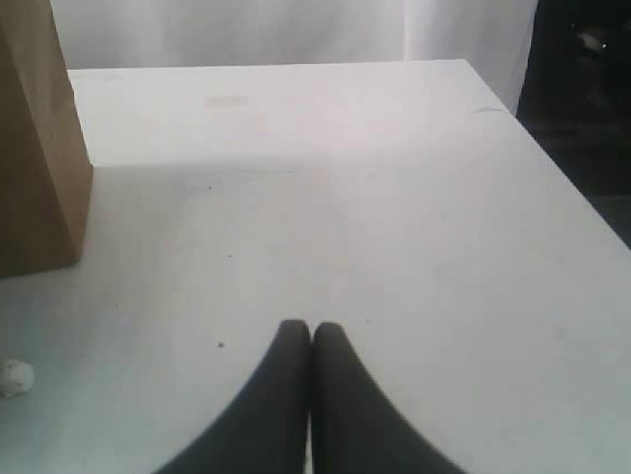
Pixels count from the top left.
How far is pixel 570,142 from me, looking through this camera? Maybe 79.6 inches.
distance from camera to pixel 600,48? Maybe 74.5 inches.
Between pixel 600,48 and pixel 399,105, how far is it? 64.2 inches or so.
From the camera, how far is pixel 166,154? That's 20.8 inches.
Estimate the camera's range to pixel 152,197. Pixel 152,197 sits about 18.4 inches away.
